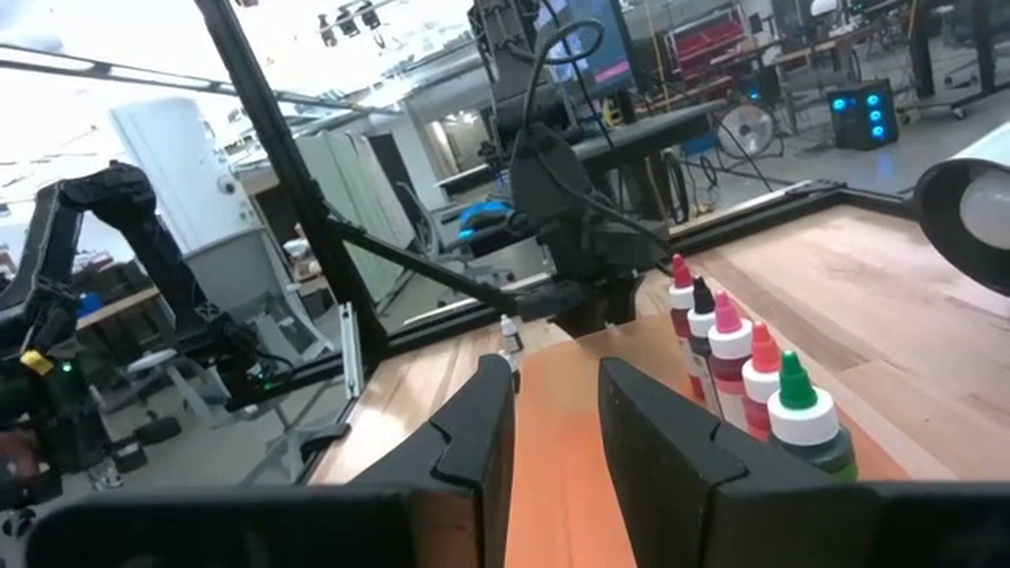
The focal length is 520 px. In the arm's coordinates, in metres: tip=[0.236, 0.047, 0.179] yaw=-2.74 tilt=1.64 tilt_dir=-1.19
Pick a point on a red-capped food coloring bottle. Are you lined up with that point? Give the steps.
Red-capped food coloring bottle: pixel (731, 332)
Where the gripper would land if it went straight down: below the image
Offset right in the image ≈ 0.098 m
Offset up in the image ≈ 0.191 m
Image right, in the arm's axes = (cos(yaw), sin(yaw)) = (cos(-2.74), sin(-2.74)) = (-0.920, -0.391)
Image up, in the arm's axes = (-sin(yaw), cos(yaw)) = (0.391, -0.920)
Move = offset right · image right + offset up · image up = 0.098 · (-0.920, -0.391) + 0.191 · (0.391, -0.920) = (-0.015, -0.214) m
New position = tip + move = (0.236, 0.047) + (-0.015, -0.214) = (0.221, -0.167) m
Distance to move = √((-0.015)² + (-0.214)²) = 0.215 m
Lined up (within 0.02 m)? 0.215 ≥ 0.02, so no
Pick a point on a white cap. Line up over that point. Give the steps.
White cap: pixel (805, 426)
Where the gripper would land if it went straight down: below the image
Offset right in the image ≈ 0.091 m
Offset up in the image ≈ 0.097 m
Image right, in the arm's axes = (cos(yaw), sin(yaw)) = (cos(-2.74), sin(-2.74)) = (-0.920, -0.391)
Image up, in the arm's axes = (-sin(yaw), cos(yaw)) = (0.391, -0.920)
Move = offset right · image right + offset up · image up = 0.091 · (-0.920, -0.391) + 0.097 · (0.391, -0.920) = (-0.046, -0.125) m
New position = tip + move = (0.236, 0.047) + (-0.046, -0.125) = (0.190, -0.078) m
Distance to move = √((-0.046)² + (-0.125)²) = 0.133 m
Lined up before moving (within 0.02 m)? 0.133 ≥ 0.02, so no
